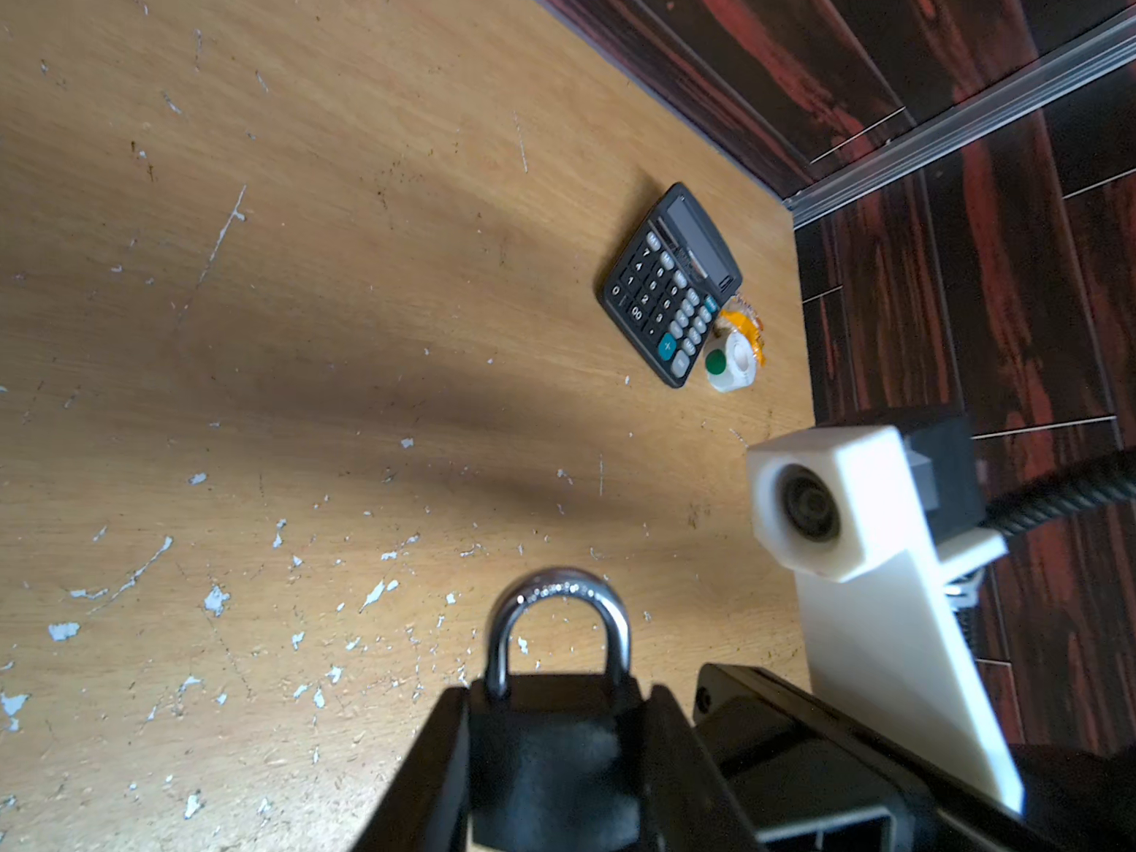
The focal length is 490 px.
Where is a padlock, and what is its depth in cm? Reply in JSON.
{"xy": [556, 806], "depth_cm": 7.9}
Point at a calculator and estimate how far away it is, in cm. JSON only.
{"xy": [673, 276], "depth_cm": 45.5}
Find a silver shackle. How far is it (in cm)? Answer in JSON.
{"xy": [556, 581], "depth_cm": 8.7}
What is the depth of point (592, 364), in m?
0.41
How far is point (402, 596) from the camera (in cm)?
28.0
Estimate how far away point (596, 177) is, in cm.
44.8
